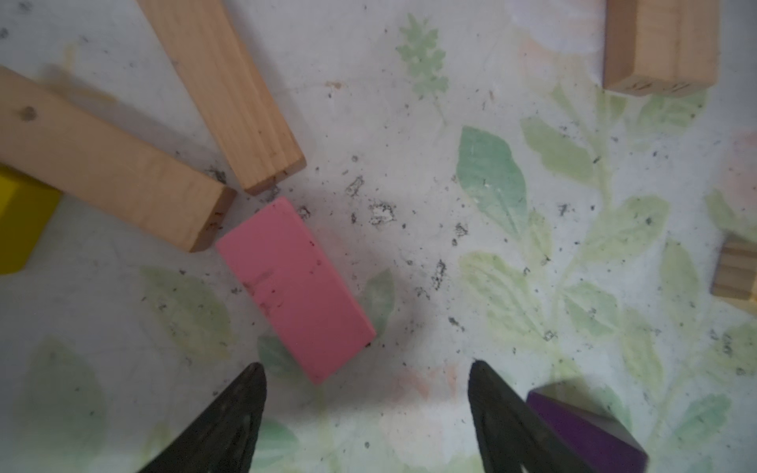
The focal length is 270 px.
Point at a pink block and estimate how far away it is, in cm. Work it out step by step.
Position in the image: (272, 253)
Edges: (248, 219), (348, 360)
Apparent span = sqrt((348 - 248)^2 + (360 - 219)^2) = 173 px
Actual span: about 6.0 cm
Depth = focal length * actual span / apparent span = 270 * 6.0 / 173 = 9.4 cm
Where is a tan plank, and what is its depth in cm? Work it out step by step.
Position in the image: (59, 143)
Edges: (83, 200), (118, 129)
Apparent span = sqrt((118 - 83)^2 + (200 - 129)^2) = 79 px
Actual span: about 2.4 cm
Depth = focal length * actual span / apparent span = 270 * 2.4 / 79 = 8.2 cm
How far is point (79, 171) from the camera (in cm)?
8.5
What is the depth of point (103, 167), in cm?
8.6
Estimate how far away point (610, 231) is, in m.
0.136
